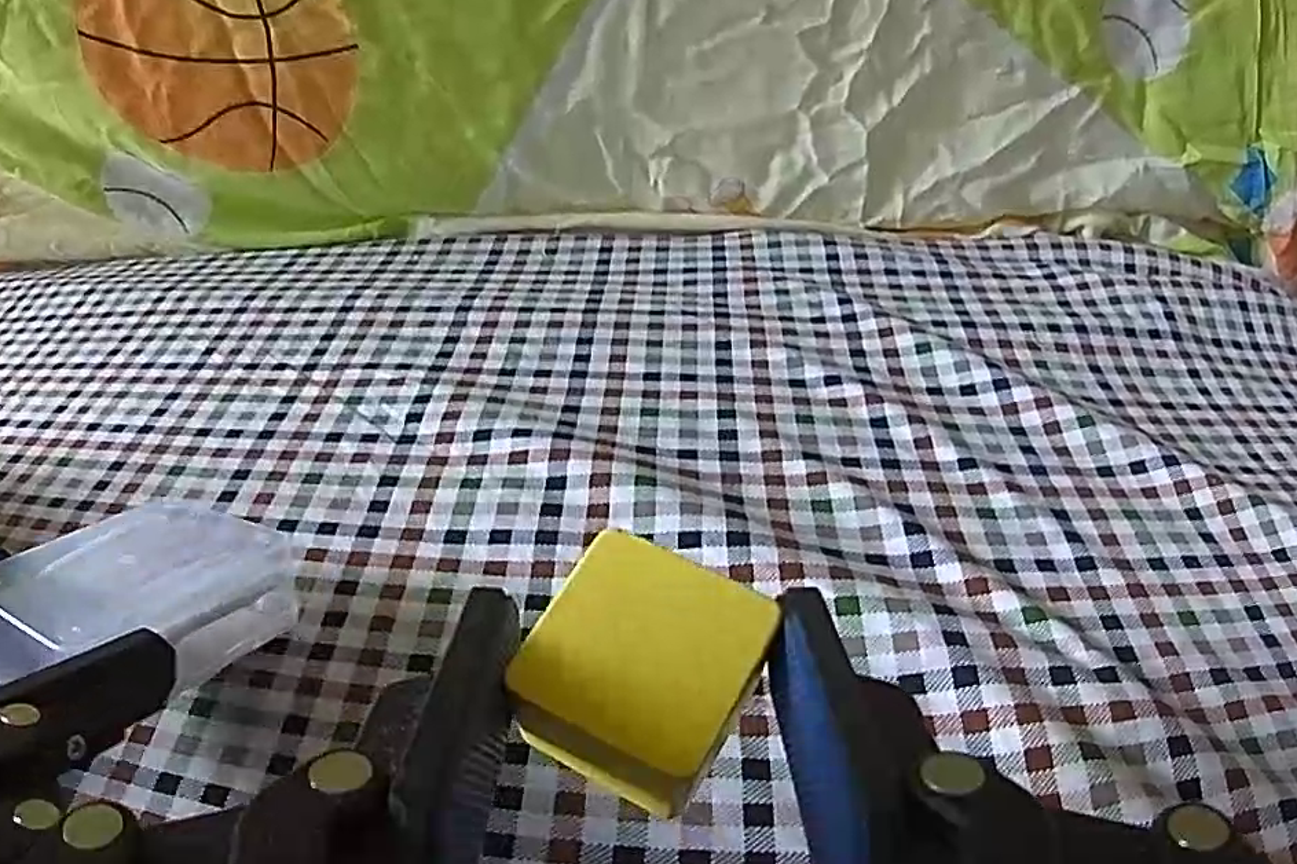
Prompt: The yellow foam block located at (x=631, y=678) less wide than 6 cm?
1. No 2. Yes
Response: 2. Yes

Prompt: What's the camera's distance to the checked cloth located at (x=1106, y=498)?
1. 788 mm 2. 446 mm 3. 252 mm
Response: 3. 252 mm

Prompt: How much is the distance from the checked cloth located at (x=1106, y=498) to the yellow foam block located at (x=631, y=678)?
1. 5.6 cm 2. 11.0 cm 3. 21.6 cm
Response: 3. 21.6 cm

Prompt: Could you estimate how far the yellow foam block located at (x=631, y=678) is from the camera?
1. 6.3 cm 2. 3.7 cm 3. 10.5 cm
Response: 3. 10.5 cm

